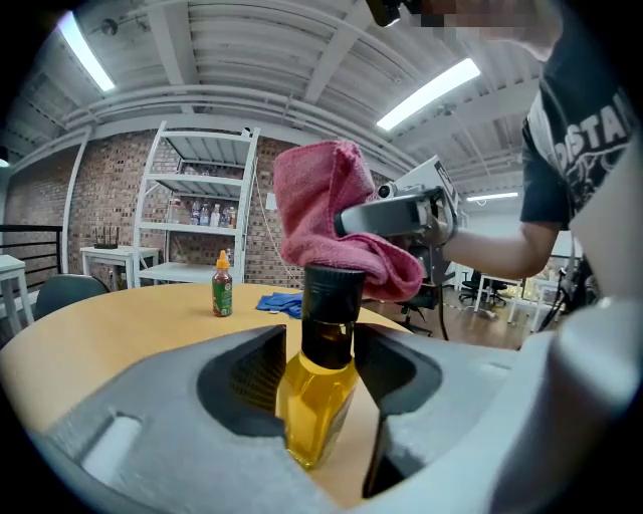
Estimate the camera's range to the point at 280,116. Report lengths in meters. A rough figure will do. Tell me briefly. Depth: 1.5 meters.
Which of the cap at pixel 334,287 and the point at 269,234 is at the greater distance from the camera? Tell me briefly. Looks like the point at 269,234.
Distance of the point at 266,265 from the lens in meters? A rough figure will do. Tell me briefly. Depth: 1.9 meters.
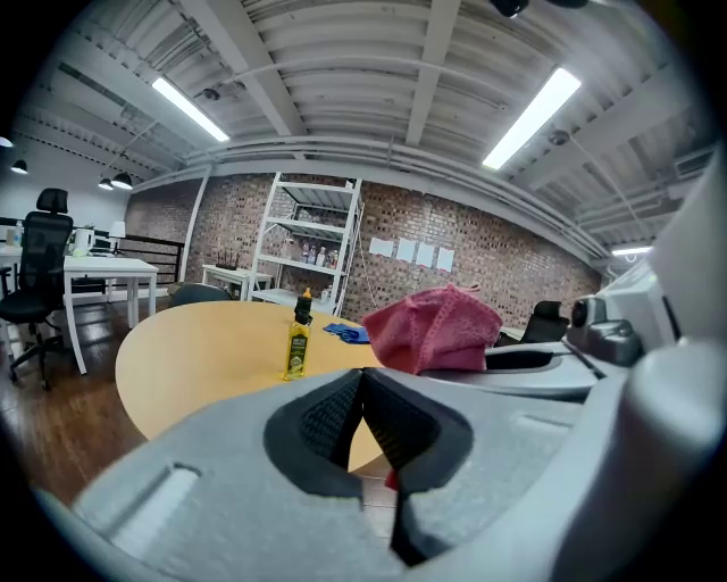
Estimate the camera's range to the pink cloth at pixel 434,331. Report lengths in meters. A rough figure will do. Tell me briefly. Depth: 0.1 meters.
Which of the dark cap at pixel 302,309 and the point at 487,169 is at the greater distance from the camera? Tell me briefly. Looks like the point at 487,169.
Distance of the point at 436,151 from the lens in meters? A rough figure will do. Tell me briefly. Depth: 1.9 meters.
